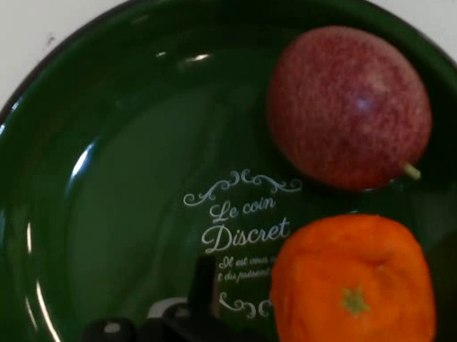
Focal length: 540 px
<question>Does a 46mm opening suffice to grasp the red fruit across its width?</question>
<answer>No</answer>
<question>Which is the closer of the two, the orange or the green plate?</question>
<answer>orange</answer>
